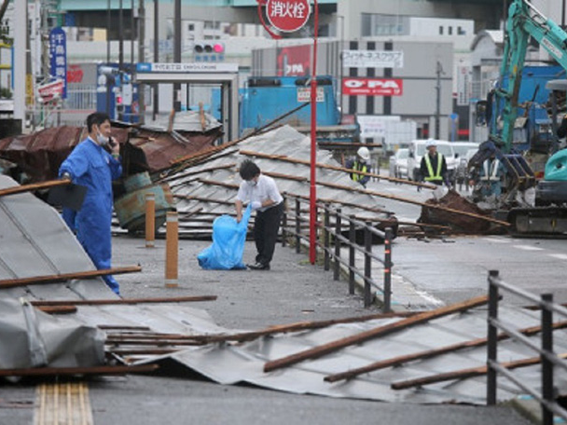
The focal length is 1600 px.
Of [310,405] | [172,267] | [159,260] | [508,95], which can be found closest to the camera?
[310,405]

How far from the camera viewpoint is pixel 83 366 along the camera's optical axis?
1021 centimetres

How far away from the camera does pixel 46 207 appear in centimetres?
1476

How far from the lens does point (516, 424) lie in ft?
29.2

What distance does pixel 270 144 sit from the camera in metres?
29.6

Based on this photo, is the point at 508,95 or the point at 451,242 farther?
the point at 508,95

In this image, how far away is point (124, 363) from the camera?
1070cm

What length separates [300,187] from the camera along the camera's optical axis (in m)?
28.2

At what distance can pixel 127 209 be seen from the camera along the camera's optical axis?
1074 inches

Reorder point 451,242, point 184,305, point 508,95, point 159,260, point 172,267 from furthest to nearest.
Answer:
point 508,95 → point 451,242 → point 159,260 → point 172,267 → point 184,305

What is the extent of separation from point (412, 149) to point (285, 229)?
42083 mm

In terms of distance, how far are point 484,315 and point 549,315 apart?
311 cm

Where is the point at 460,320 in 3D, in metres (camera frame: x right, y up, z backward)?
(1.26, -0.77, -11.39)

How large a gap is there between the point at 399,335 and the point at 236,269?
10.2 meters

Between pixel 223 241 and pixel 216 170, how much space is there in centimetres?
822

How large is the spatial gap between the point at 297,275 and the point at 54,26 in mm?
60325

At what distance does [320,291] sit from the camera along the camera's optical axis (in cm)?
1822

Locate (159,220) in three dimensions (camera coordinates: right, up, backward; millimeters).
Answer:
(-2113, -136, -27301)

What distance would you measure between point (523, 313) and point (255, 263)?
457 inches

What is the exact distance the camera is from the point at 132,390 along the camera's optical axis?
1000 centimetres

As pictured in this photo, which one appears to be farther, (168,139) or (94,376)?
(168,139)

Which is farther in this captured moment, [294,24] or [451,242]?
[451,242]

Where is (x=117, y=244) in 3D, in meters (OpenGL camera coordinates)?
(-2.74, -0.53, -26.28)
